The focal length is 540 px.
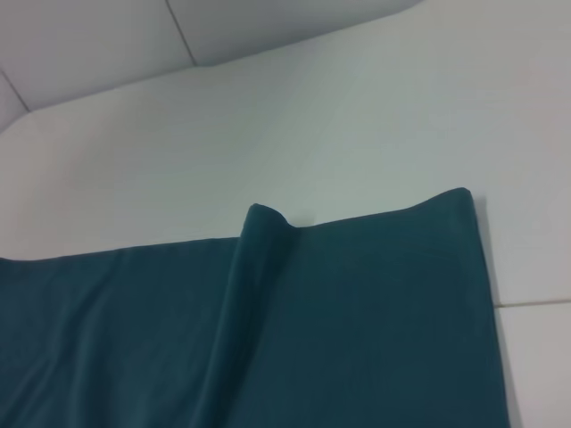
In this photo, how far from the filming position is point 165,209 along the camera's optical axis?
1.842ft

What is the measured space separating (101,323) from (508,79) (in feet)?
1.437

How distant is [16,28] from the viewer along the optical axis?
38.28 inches

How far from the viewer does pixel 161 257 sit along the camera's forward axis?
0.486 meters

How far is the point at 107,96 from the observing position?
3.230 ft

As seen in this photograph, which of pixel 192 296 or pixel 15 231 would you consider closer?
pixel 192 296

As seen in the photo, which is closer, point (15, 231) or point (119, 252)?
point (119, 252)

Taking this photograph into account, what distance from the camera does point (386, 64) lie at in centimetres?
67.3

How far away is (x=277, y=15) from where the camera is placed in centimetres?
84.6

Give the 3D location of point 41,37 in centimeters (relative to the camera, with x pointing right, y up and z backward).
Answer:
(-44.2, 32.0, -97.0)

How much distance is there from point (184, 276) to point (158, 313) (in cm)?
4.0

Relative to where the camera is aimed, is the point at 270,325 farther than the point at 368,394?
Yes

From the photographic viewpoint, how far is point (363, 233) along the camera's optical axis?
41.6cm

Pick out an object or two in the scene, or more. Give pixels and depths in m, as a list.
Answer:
- rolled pleat [259,223]: 0.428 m

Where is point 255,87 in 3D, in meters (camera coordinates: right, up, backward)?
(-0.050, 0.183, -0.767)

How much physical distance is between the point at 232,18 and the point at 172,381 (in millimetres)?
663

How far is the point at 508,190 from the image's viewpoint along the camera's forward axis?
1.316 ft

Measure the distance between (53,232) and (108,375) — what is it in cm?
28.2
